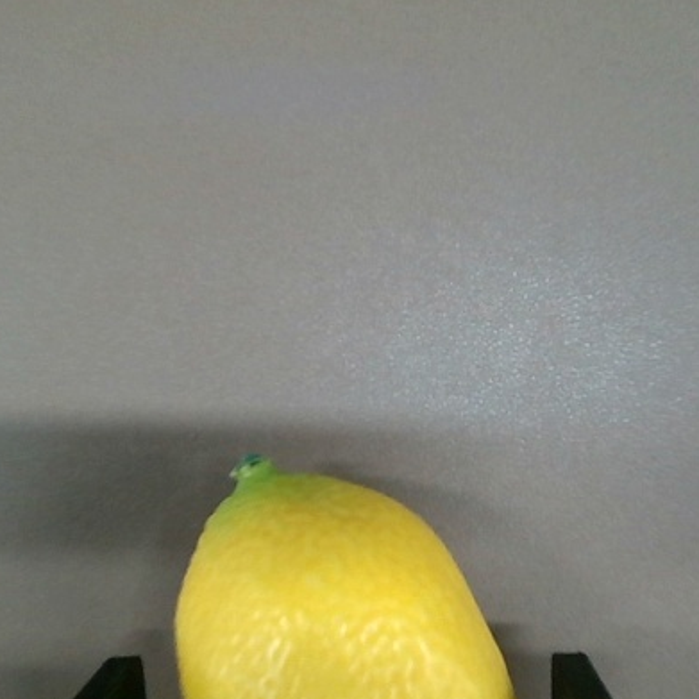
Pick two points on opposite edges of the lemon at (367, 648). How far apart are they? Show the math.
True span ≈ 6.0 cm
Opposite edges: (177, 648), (497, 648)
Span in pixels = 497 - 177 = 320 px
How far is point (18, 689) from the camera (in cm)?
16.1
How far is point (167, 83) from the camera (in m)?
0.16
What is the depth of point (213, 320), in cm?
16.1
